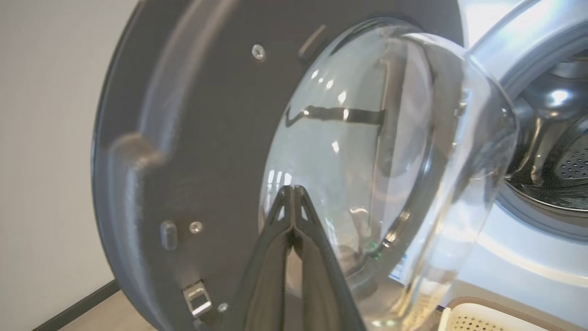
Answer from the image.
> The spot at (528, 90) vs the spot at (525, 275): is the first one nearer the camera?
Yes
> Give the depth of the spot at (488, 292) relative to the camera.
About 428 millimeters
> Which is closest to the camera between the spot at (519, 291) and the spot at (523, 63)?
The spot at (523, 63)
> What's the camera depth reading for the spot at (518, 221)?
About 378 millimeters
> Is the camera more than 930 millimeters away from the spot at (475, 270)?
No
